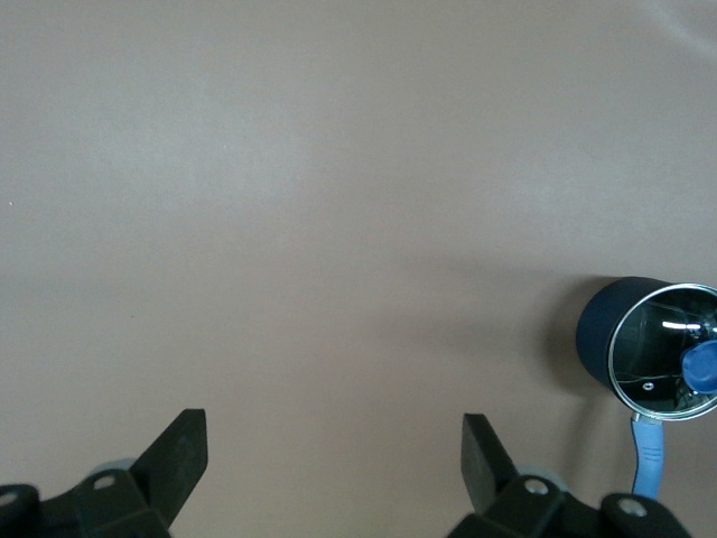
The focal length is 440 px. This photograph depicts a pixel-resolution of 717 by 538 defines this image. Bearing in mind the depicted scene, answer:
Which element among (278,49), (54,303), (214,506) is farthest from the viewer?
(214,506)

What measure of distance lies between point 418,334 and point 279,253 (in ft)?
0.712

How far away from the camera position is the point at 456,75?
0.545 metres

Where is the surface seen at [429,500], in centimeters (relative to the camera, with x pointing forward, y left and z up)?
(63.4, -9.9, -33.3)

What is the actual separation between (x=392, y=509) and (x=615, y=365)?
37.7 cm

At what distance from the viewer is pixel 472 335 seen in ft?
1.960

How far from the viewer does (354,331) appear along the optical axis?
0.592m

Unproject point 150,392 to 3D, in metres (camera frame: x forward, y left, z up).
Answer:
(0.599, 0.293, -0.165)

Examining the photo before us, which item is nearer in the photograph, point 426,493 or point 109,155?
point 109,155

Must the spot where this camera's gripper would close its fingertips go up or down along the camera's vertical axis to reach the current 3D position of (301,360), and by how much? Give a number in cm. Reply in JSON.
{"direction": "down", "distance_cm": 5.7}

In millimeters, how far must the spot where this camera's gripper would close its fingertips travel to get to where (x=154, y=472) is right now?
68

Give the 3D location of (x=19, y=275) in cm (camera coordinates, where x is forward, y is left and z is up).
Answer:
(57.0, 45.4, -0.2)

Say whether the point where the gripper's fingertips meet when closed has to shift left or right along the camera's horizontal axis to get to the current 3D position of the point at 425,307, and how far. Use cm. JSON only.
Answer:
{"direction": "right", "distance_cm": 9.6}

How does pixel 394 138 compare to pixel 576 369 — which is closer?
pixel 394 138

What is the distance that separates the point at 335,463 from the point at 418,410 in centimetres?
14.2

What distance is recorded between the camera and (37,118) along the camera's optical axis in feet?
1.774

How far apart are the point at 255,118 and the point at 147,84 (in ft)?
0.460

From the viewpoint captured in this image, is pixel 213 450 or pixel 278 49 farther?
pixel 213 450

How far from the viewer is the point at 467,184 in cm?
56.6

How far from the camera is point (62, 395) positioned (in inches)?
23.48

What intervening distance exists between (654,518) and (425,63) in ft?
1.803

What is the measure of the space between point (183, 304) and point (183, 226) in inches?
4.08

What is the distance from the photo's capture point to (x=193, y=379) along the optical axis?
0.598 m

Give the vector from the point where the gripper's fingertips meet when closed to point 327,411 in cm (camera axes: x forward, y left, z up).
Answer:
(44.5, 3.8, -13.2)

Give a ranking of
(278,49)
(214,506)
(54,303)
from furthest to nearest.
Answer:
(214,506) → (54,303) → (278,49)

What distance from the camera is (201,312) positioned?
583 millimetres

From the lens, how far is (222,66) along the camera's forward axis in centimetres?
53.6
